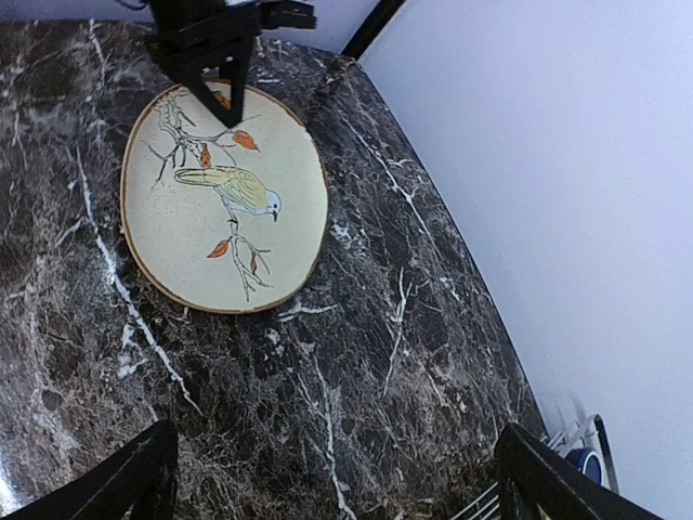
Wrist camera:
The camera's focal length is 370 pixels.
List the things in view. Decorated plate, dark marbled countertop, black gripper parts, part of a wire rack
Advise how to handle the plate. Grip it gently by the rim and keep it level.
Depth reading at the surface at x=471, y=68 (cm)? Format: JSON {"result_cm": 54.2}
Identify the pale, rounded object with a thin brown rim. It is a plate decorated with a bird and branches.
From this vantage point, how far off is the plate seen at x=222, y=196 (cm)? Format: JSON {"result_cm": 29.5}
